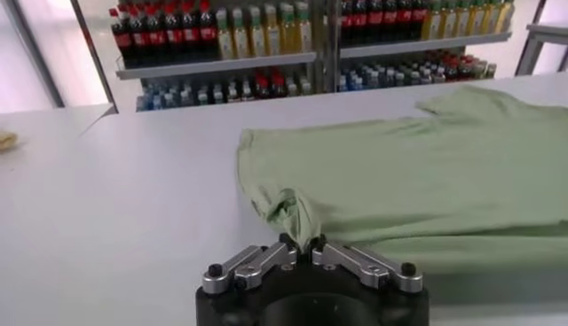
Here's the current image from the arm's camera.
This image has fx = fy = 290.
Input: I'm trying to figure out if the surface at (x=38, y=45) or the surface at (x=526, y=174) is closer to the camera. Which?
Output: the surface at (x=526, y=174)
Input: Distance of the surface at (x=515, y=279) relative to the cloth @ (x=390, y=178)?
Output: 15.0 centimeters
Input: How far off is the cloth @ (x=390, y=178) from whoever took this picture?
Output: 34.9 centimeters
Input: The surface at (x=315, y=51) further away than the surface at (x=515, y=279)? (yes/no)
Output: yes
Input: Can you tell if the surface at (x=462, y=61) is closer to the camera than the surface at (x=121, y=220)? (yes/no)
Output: no
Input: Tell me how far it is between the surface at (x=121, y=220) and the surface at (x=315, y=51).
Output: 117.9 centimeters
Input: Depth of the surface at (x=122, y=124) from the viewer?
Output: 53.6 centimeters
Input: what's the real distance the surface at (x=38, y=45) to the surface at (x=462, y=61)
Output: 232.1 centimeters
